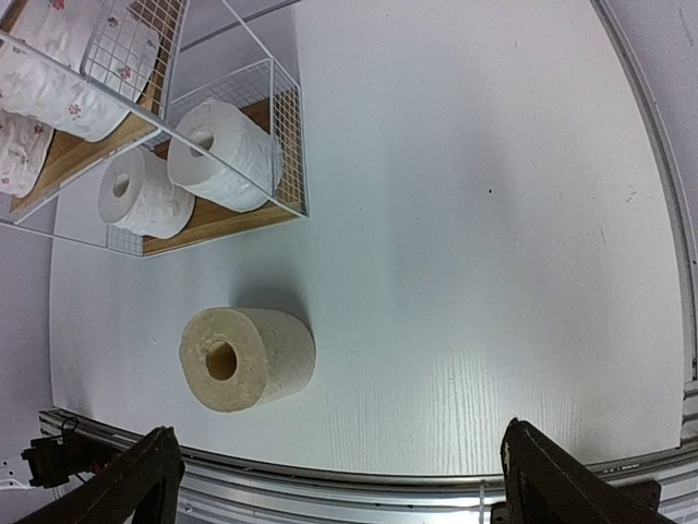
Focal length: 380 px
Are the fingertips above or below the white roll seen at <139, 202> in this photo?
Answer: below
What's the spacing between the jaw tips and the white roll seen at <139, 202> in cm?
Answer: 43.6 cm
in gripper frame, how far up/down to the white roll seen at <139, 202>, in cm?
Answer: down: 3.1 cm
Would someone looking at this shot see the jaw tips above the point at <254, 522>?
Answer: yes
